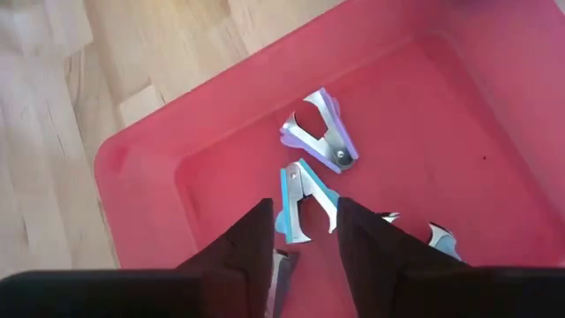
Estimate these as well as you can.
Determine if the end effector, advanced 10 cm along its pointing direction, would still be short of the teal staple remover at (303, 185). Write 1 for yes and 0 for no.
0
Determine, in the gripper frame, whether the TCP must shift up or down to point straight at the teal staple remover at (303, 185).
down
